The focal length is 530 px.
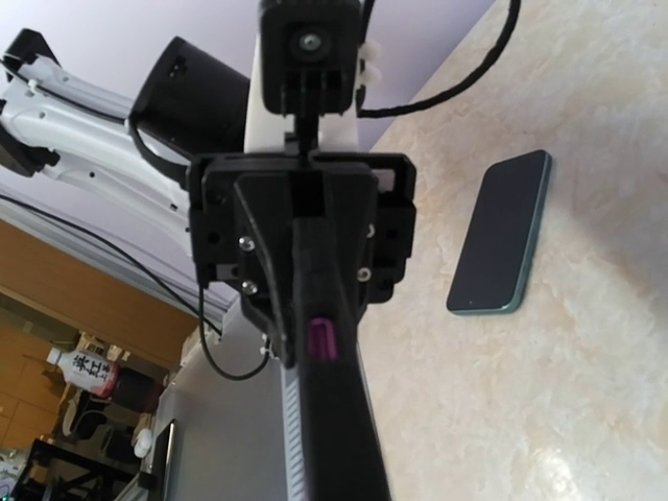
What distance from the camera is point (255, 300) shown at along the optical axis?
21.6cm

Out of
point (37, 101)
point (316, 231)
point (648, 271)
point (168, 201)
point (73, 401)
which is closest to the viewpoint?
point (316, 231)

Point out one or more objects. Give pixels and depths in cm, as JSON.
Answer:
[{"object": "case", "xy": [329, 419], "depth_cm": 8.0}]

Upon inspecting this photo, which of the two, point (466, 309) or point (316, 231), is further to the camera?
point (466, 309)

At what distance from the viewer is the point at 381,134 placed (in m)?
0.755

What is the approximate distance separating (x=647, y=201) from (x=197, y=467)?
2.104 feet

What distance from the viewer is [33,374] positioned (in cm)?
516.6

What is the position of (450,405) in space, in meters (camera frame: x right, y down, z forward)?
(0.090, 0.115, 0.383)

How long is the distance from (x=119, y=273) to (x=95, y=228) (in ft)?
0.275

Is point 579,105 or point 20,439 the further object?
point 20,439

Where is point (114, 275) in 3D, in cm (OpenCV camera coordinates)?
(-34.7, 3.9, 82.6)

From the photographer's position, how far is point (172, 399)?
3.047ft

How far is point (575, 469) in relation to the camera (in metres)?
0.274

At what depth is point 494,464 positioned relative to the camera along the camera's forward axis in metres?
0.323

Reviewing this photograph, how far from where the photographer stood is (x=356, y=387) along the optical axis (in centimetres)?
8.9

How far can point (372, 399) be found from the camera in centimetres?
46.5

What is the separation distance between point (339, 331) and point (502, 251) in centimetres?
32.3

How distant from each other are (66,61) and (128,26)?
0.102 metres
